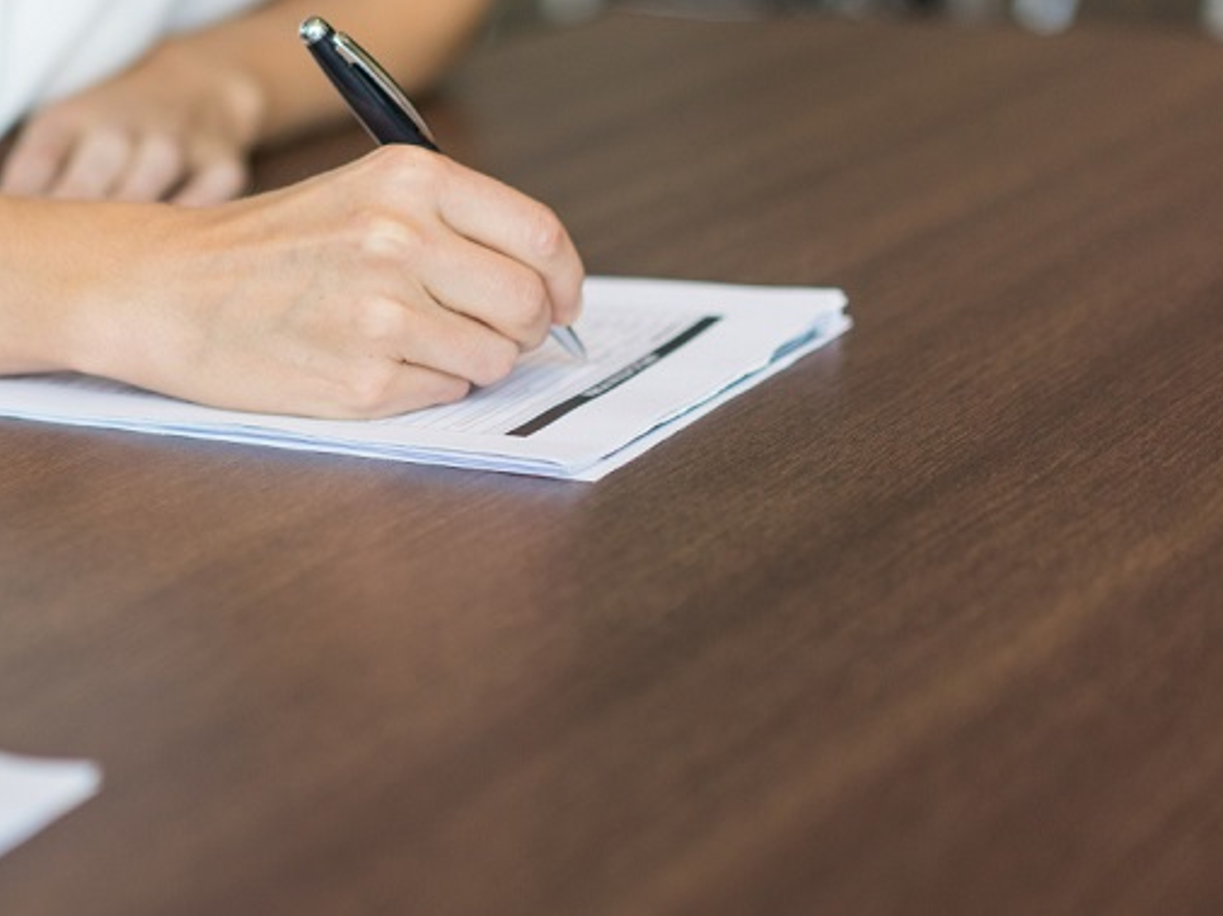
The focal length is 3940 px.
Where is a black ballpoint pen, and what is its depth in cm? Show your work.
Pixel: (385, 109)
Opposite edges: (308, 20), (588, 356)
Apparent span = sqrt((588 - 308)^2 + (356 - 20)^2) = 437 px
Real span: about 13.5 cm
Distance = focal length * real span / apparent span = 3940 * 13.5 / 437 = 121.7 cm
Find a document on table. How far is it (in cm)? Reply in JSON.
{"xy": [484, 428], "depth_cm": 113.6}
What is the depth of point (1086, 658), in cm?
95.1
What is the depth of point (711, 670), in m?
0.954
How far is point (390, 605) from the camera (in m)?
1.000
